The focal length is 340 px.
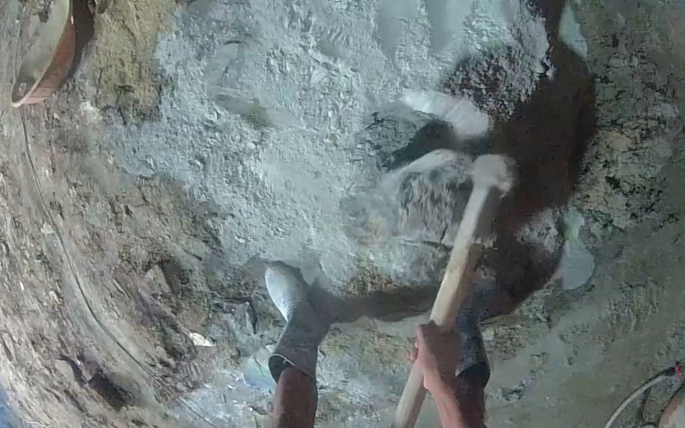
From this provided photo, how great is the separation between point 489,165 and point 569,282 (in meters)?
0.651

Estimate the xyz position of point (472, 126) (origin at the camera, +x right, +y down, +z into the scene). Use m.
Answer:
(0.268, -0.180, 0.649)

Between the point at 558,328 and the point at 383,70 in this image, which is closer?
the point at 383,70

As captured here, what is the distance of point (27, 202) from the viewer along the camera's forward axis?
0.961 metres

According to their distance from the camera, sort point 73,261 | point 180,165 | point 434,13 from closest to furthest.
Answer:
1. point 434,13
2. point 180,165
3. point 73,261

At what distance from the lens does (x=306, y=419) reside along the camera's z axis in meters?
0.599

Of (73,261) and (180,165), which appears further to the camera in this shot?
(73,261)

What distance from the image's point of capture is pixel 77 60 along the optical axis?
79.6cm

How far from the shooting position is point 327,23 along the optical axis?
2.024ft

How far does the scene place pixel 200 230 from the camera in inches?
35.28

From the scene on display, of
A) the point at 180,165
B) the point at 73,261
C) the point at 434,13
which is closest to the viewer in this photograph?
the point at 434,13

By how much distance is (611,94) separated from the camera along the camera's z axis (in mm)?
664

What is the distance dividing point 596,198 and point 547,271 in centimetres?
25.5

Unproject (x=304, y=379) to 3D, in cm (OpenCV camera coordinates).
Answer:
(-8.2, 36.1, 67.9)

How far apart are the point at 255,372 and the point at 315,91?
879 mm

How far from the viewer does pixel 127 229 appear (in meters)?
0.929

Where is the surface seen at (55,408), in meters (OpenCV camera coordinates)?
(-1.735, 1.175, 1.237)

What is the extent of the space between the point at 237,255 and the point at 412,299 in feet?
1.658

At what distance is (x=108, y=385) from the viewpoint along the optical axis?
1.111 meters

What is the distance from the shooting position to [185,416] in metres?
1.098

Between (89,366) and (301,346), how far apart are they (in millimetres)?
1128

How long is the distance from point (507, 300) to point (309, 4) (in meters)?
0.897
